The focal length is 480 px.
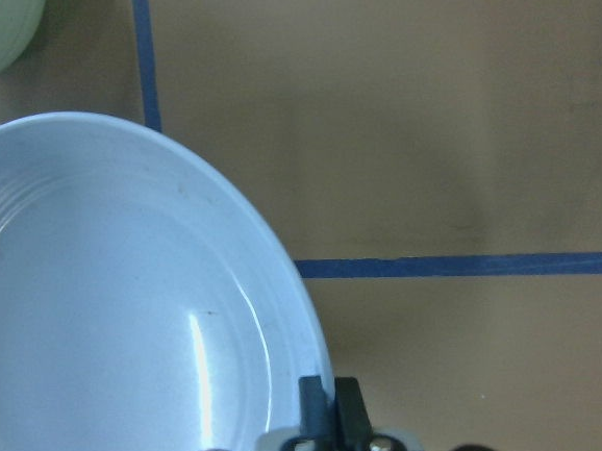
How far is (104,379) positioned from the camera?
0.205 meters

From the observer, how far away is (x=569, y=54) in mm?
211

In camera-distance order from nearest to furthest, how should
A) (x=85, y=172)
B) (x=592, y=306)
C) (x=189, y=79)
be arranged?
(x=85, y=172)
(x=592, y=306)
(x=189, y=79)

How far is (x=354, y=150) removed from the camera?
241mm

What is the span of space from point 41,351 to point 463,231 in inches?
7.77

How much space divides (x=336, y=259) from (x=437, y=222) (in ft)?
0.175

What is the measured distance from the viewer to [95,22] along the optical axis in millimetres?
273

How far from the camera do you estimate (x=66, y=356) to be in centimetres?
20.5

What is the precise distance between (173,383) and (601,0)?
0.789 ft

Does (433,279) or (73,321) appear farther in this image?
(433,279)

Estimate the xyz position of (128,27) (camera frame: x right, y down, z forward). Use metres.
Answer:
(-0.095, -0.109, 0.268)

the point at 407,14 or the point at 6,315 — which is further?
the point at 407,14

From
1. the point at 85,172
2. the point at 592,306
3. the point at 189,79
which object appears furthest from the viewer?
the point at 189,79

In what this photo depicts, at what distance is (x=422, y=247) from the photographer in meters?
0.237

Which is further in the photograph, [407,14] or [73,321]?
[407,14]

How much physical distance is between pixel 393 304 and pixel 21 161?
17.6cm

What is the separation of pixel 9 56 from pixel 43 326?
5.89 inches

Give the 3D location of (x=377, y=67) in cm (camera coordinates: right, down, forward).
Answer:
(3.7, -7.6, 23.4)

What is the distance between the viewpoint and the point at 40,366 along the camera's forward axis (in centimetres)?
20.5

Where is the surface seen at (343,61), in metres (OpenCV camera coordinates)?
(0.021, -0.080, 0.238)

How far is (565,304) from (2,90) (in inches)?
13.21

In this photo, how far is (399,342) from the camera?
0.246m

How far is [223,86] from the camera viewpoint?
257mm
